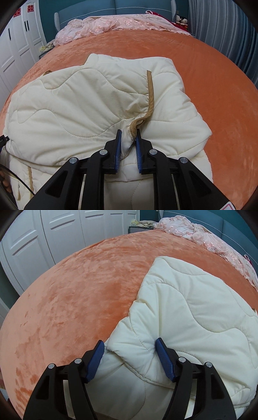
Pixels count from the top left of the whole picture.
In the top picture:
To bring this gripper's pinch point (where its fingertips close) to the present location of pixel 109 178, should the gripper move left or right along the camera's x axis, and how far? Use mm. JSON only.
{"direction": "left", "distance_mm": 21}

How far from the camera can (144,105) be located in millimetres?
122

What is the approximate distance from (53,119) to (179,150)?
16.4 centimetres

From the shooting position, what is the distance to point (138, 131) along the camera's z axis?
0.10 m

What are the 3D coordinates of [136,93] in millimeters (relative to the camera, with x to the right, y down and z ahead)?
(8, -20, 128)

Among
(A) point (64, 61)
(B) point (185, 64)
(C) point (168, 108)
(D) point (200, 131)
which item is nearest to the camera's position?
(D) point (200, 131)

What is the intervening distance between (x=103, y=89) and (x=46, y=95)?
0.10 meters

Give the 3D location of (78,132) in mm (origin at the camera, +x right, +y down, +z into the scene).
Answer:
(-63, 28, 107)

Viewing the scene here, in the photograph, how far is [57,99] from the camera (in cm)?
11.9

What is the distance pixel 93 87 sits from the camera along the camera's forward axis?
0.13 meters

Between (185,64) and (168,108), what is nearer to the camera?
(168,108)

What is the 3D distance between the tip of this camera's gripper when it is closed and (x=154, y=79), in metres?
0.09

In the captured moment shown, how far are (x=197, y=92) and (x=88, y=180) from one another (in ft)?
0.77

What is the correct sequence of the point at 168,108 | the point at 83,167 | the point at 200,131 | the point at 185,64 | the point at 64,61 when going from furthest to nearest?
the point at 64,61, the point at 185,64, the point at 168,108, the point at 200,131, the point at 83,167

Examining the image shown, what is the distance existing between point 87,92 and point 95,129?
0.05m

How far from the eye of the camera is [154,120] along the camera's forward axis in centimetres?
11.0

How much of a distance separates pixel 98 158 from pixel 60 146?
0.233ft

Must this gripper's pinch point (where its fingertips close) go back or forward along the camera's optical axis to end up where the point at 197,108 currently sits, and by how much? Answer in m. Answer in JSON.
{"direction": "forward", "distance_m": 0.027}

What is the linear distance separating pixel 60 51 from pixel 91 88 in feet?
2.51

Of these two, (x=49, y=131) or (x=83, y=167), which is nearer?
(x=83, y=167)

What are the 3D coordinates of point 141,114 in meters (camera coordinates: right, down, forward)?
(0.014, 0.006, 0.120)

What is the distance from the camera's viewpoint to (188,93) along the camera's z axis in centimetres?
18.1

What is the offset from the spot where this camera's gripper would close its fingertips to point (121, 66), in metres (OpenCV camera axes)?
(-0.016, -0.105, 0.023)

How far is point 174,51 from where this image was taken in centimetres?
34.0

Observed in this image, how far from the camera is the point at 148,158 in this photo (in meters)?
0.07

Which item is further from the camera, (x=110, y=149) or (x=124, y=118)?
(x=124, y=118)

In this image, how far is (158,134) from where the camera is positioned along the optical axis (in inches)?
3.89
